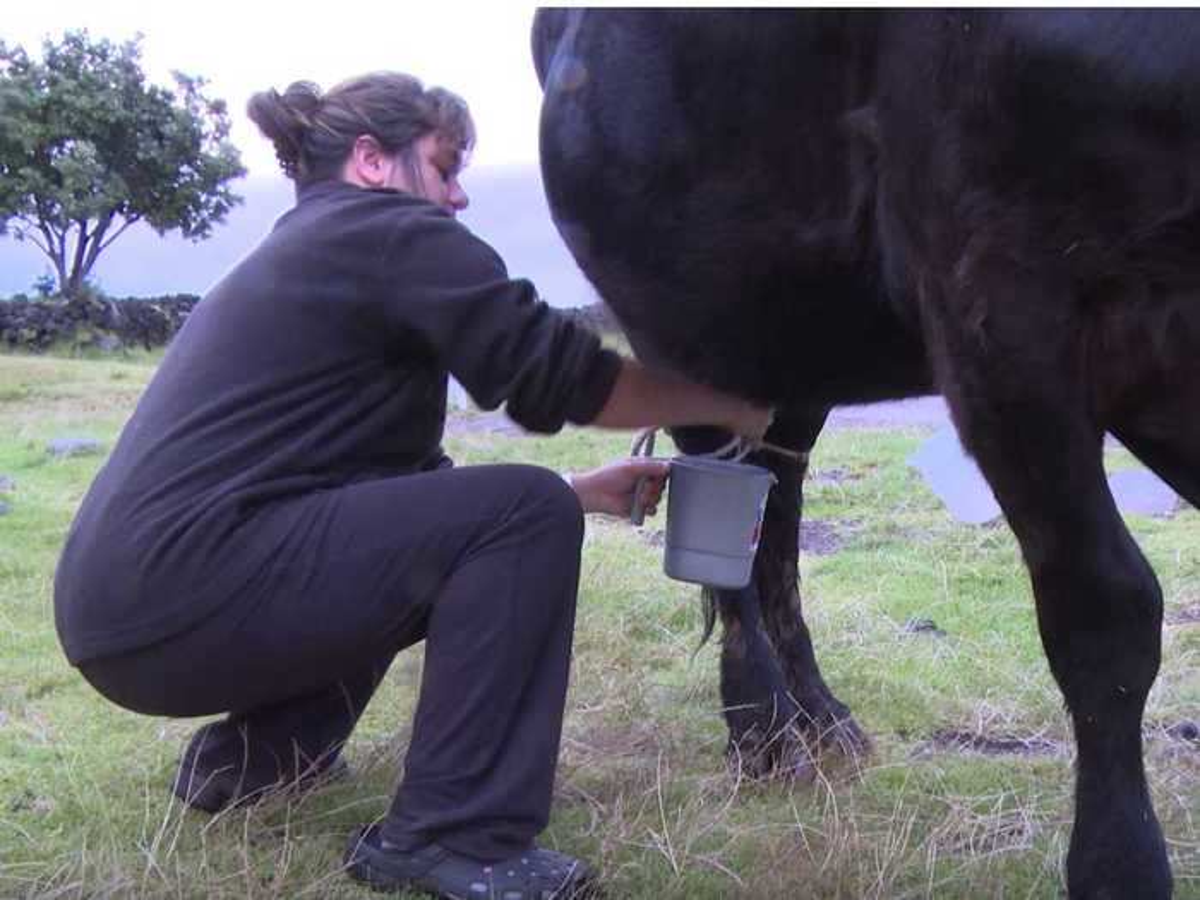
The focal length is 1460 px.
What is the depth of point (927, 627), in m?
4.426
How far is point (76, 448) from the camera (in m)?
8.719
